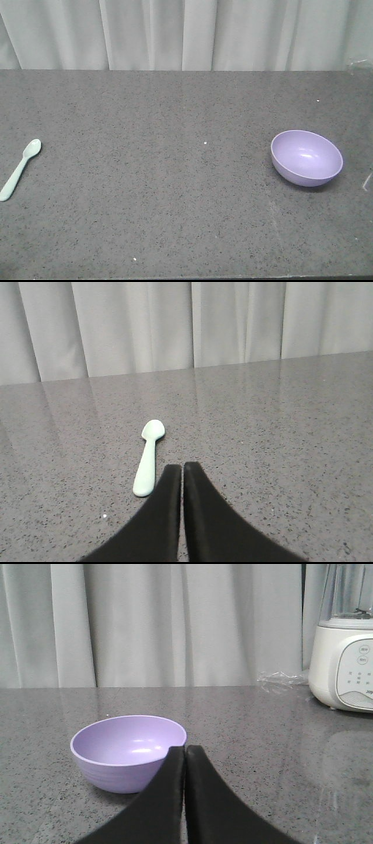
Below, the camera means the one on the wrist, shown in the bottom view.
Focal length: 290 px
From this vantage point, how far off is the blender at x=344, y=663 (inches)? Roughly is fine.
roughly 21 in
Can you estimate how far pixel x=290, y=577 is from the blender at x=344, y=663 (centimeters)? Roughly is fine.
roughly 30 cm
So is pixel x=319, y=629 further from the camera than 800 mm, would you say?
nope
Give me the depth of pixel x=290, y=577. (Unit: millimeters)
roughly 726 mm
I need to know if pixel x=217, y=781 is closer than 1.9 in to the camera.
nope
